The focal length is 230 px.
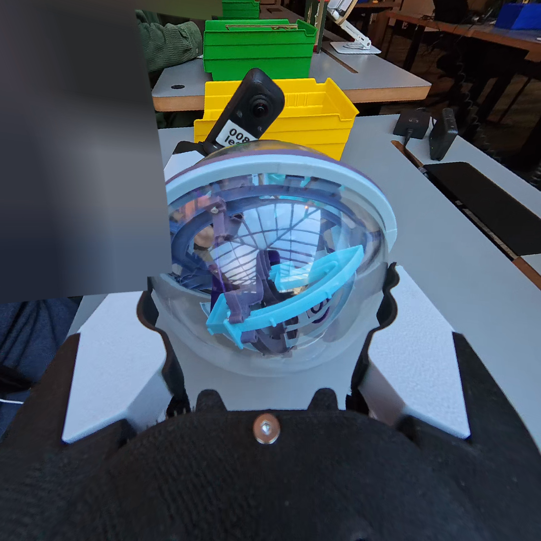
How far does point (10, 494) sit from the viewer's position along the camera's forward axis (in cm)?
4.4

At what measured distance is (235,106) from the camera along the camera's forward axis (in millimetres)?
229

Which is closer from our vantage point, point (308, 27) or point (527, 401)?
point (527, 401)

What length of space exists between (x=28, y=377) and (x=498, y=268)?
1.914ft

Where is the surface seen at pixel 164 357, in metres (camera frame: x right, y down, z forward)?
(-0.033, 0.027, 0.070)

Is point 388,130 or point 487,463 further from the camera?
point 388,130

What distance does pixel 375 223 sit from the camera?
0.112m

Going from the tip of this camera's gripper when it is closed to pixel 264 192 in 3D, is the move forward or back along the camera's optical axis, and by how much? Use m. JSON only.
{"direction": "back", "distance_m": 0.053}

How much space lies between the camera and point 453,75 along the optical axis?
202.8cm

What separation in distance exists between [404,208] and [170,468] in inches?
17.90

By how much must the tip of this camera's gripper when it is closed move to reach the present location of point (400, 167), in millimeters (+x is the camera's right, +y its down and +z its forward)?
(273, -201, 321)

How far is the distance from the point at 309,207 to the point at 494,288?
335 mm

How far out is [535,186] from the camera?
1356mm

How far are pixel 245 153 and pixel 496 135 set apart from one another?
334.5 centimetres

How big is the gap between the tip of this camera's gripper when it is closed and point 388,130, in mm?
633

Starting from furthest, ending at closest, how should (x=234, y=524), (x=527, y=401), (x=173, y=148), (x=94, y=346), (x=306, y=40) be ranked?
(x=306, y=40)
(x=173, y=148)
(x=527, y=401)
(x=94, y=346)
(x=234, y=524)

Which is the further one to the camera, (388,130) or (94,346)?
(388,130)

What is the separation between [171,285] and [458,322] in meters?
0.313

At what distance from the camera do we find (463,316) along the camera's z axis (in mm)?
270

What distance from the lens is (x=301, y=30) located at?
55.7 centimetres

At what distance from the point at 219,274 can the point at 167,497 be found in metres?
0.079

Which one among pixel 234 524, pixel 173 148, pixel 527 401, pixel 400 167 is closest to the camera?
pixel 234 524

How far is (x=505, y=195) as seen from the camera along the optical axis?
0.413 m

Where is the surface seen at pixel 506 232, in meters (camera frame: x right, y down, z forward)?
(0.369, -0.060, 0.355)

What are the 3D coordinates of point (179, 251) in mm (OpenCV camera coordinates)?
(-44, -9, 111)

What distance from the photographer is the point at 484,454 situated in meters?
0.049

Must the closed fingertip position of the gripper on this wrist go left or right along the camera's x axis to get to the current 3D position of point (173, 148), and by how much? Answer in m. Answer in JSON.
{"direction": "left", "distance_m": 0.225}
